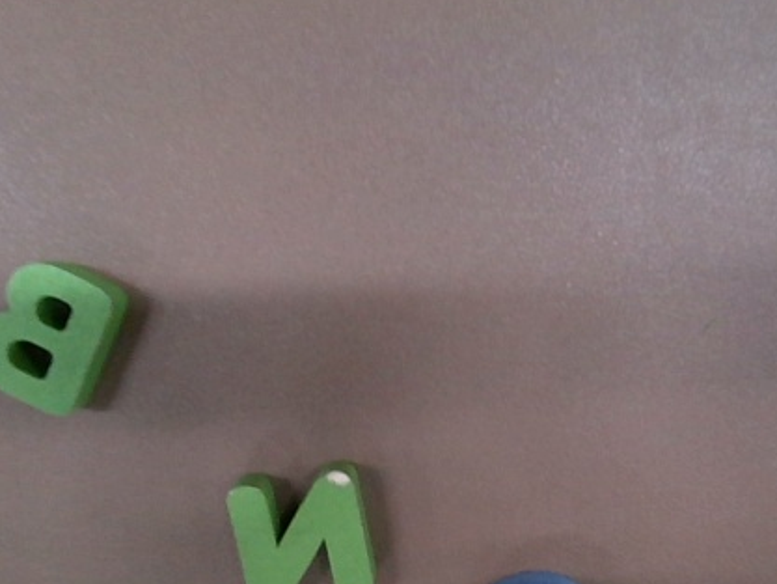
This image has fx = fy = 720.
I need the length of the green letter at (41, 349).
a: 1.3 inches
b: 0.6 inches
a
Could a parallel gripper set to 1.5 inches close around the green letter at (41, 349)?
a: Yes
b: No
a
